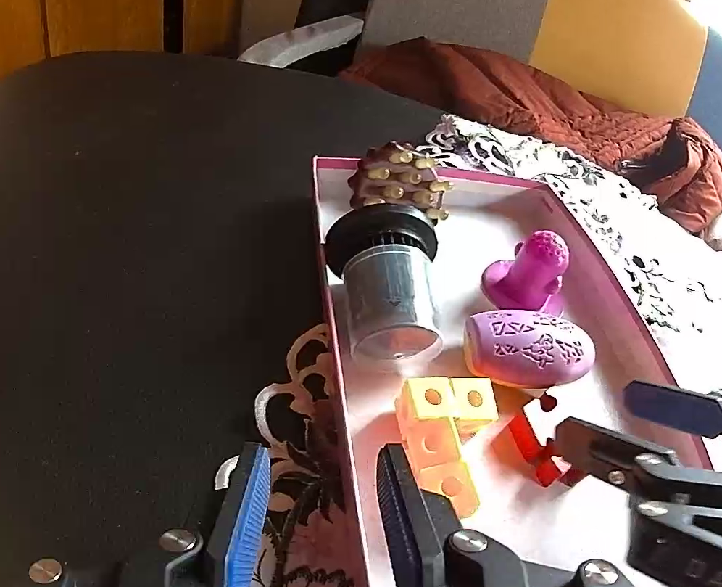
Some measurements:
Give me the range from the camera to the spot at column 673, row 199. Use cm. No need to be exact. 61 centimetres
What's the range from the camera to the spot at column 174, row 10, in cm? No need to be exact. 91 centimetres
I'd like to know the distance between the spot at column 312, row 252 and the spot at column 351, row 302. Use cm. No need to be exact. 8 centimetres
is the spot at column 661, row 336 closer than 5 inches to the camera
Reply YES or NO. NO
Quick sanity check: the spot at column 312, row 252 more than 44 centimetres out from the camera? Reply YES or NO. NO
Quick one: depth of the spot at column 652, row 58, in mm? 724 millimetres
